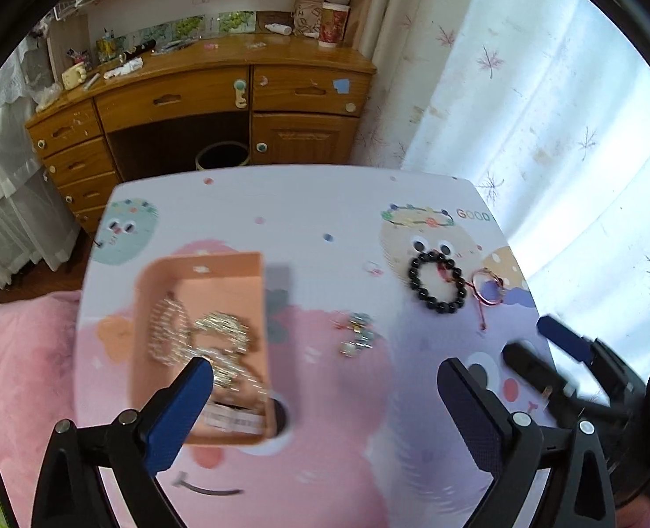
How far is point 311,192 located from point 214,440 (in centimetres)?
32.7

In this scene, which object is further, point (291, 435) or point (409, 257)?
point (409, 257)

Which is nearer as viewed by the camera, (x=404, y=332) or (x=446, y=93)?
(x=404, y=332)

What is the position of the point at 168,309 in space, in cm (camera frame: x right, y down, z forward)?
(-16.5, 4.5, 24.9)

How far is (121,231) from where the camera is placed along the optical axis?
294 millimetres

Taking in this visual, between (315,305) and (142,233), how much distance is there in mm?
248

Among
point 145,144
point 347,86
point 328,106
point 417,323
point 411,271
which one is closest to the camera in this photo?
point 417,323

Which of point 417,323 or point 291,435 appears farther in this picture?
point 417,323

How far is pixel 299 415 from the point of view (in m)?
0.226

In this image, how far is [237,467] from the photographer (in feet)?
0.614

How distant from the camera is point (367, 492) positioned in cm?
19.0

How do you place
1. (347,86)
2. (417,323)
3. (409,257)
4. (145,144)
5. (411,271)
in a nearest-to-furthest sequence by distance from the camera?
(417,323) < (411,271) < (409,257) < (347,86) < (145,144)

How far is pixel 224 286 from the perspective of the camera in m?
0.279

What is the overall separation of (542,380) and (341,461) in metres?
0.195

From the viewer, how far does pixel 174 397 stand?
73 mm

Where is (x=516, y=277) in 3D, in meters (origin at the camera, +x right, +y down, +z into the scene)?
(0.320, 0.016, 0.370)

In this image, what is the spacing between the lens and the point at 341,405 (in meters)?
0.236

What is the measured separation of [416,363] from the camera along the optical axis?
27.1 centimetres

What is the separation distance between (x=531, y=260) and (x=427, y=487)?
14.83 inches

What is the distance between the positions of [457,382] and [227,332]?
22.2 cm

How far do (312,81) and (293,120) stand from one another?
14.0cm

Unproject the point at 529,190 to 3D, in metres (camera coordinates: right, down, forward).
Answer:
(0.332, -0.127, 0.339)

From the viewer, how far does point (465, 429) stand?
0.247ft
